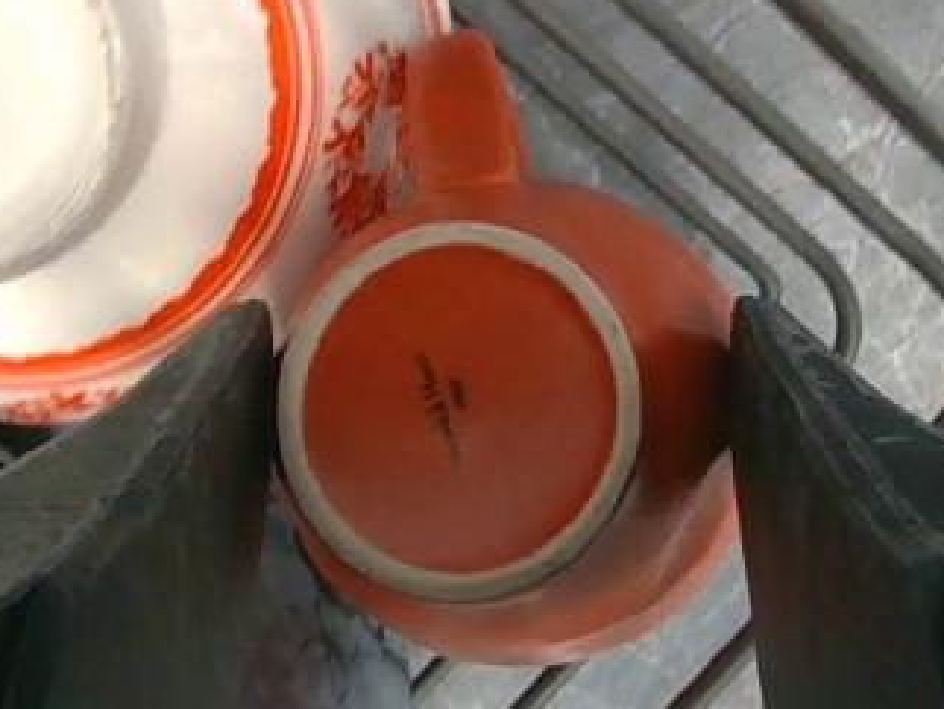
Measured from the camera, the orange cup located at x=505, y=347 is 13 centimeters away.
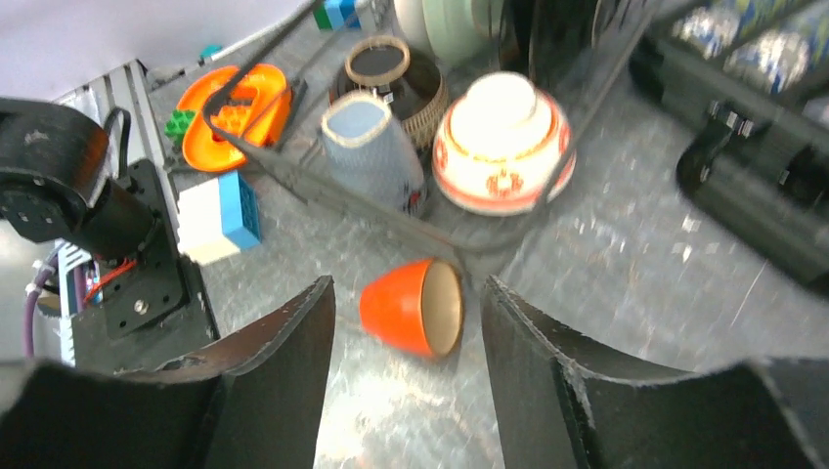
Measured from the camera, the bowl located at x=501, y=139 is 29 centimeters away.
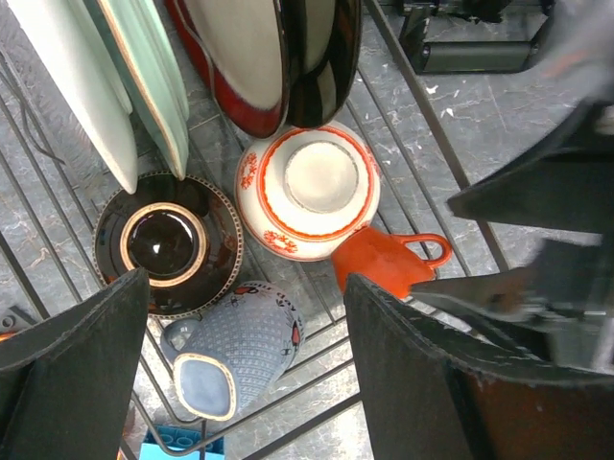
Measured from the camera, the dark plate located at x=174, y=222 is 26 centimeters away.
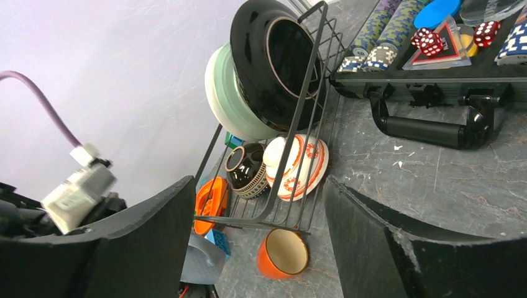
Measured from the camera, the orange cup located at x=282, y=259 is 35 centimeters away.
